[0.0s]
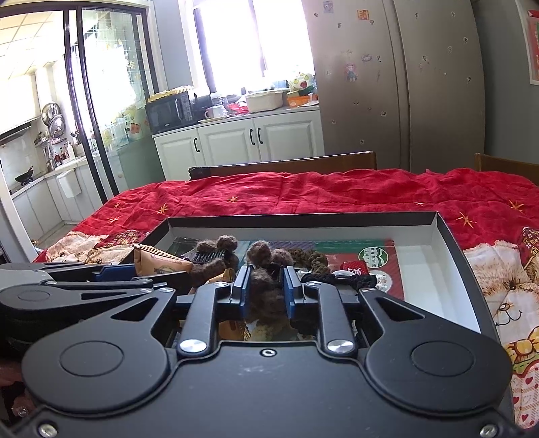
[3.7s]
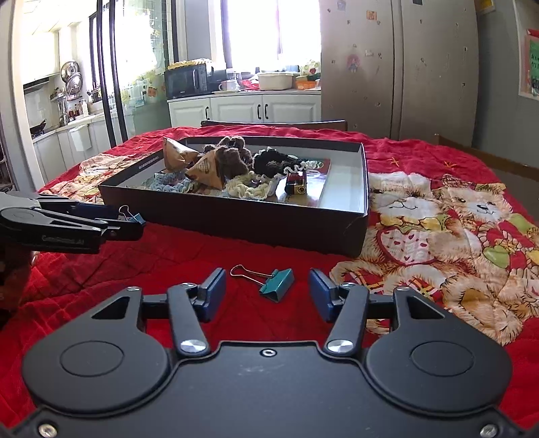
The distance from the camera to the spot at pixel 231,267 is 7.9 in.
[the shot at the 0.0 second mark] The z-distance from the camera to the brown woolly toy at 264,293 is 5.2 in.
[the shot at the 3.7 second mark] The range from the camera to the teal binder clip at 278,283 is 6.8 in.
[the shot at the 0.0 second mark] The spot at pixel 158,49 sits 71.9 in from the camera.
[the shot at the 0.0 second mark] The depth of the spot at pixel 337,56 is 38.3 in.
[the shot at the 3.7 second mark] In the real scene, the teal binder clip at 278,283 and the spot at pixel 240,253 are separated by 2.1 in, point to point.
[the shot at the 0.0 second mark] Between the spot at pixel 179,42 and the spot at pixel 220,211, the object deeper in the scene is the spot at pixel 179,42.
